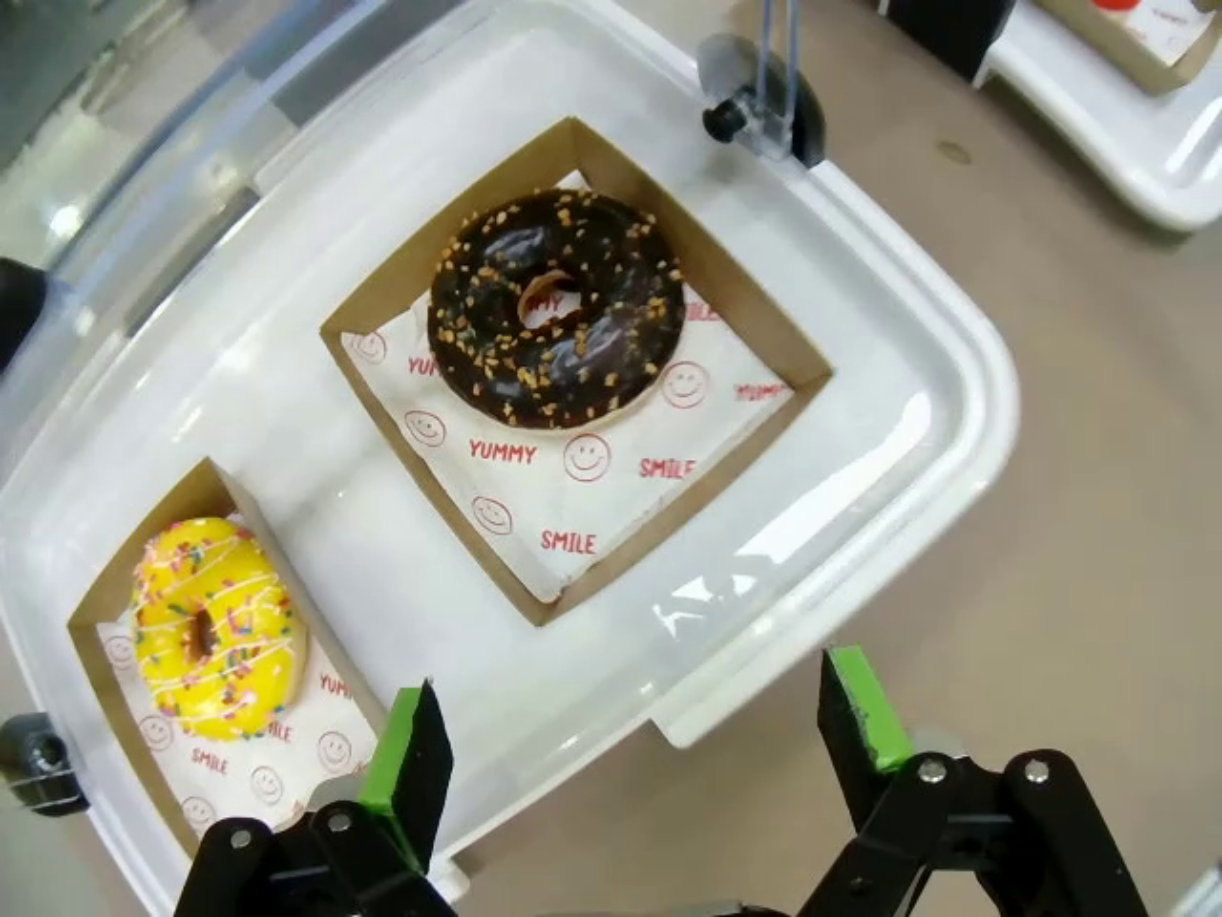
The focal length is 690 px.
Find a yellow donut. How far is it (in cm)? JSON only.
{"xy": [222, 640], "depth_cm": 23.3}
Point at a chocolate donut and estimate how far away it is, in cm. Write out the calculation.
Position in the image: (562, 373)
Edge pixels: (430, 308), (682, 308)
Size in pixels = 682 − 430 = 252 px
Actual size ≈ 8.8 cm
Depth = focal length × actual size / size in pixels = 690 × 8.8 / 252 = 24.1 cm
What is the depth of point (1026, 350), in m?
0.239
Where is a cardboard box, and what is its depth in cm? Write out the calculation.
Position in the image: (566, 148)
Edge pixels: (440, 214), (696, 513)
Size in pixels = √((696 − 440)² + (513 − 214)²) = 394 px
Actual size ≈ 14.6 cm
Depth = focal length × actual size / size in pixels = 690 × 14.6 / 394 = 25.6 cm
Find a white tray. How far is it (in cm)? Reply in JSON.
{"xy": [231, 381], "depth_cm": 28.5}
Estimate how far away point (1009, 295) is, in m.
0.242
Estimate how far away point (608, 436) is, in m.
0.255
